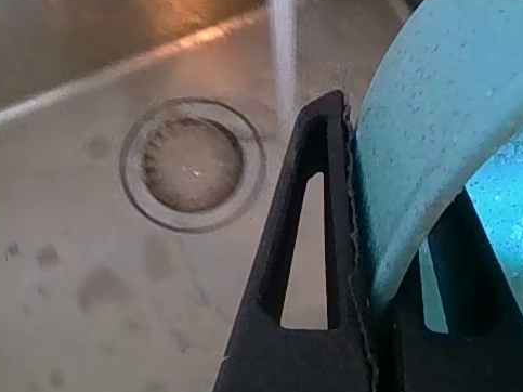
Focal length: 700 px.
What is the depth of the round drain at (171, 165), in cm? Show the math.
Physical size ≈ 11.8 cm
Endpoints: (121, 165), (264, 165)
Apparent size = 264 − 121 = 143 px
Distance from the camera = focal length × physical size / apparent size = 700 × 11.8 / 143 = 57.8 cm
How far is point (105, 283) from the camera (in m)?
0.54
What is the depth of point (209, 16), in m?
0.61
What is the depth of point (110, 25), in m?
0.56
